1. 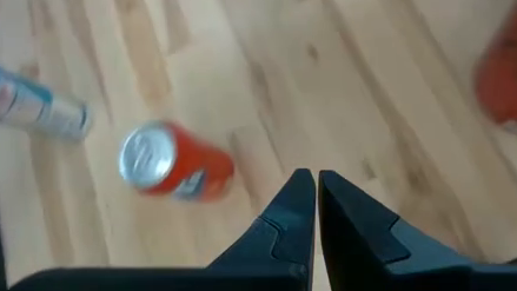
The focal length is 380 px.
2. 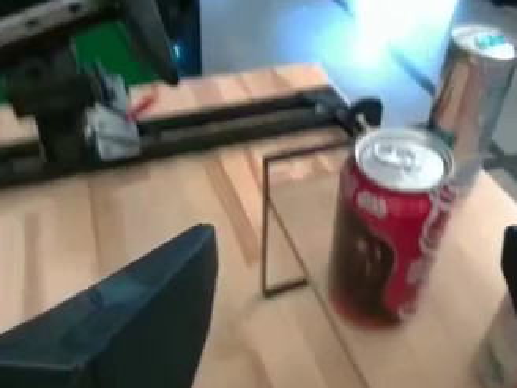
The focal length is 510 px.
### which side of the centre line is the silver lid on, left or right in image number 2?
right

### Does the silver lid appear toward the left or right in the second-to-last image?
left

